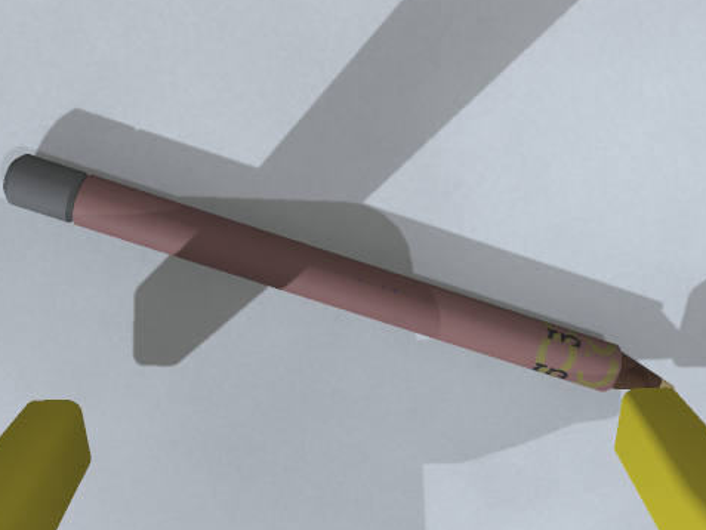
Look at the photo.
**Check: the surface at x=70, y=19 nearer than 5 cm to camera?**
No

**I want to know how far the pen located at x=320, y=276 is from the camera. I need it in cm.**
~10 cm

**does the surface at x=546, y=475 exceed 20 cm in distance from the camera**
No

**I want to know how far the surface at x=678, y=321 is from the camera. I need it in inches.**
~4 in

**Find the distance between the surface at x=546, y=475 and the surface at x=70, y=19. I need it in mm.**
~97 mm

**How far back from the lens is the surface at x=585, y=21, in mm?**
~96 mm

